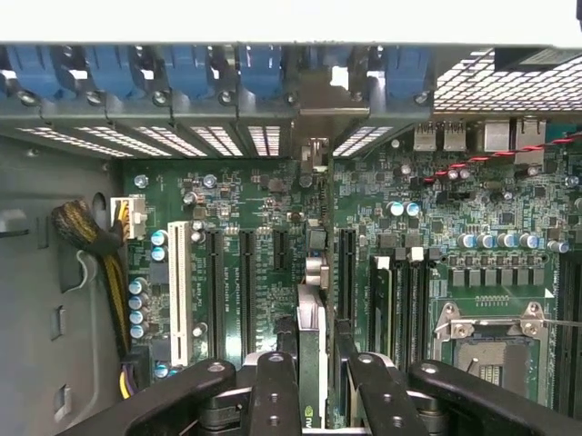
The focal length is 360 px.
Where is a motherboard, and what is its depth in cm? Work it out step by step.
Position in the image: (447, 247)
Opposite edges: (128, 247), (560, 274)
Span in pixels = sqrt((560 - 128)^2 + (274 - 247)^2) = 433 px
Actual span ≈ 27.6 cm
Distance from the camera = focal length * actual span / span in pixels = 360 * 27.6 / 433 = 22.9 cm
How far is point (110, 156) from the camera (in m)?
0.198
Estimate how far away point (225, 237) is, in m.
0.221
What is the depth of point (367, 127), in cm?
12.9
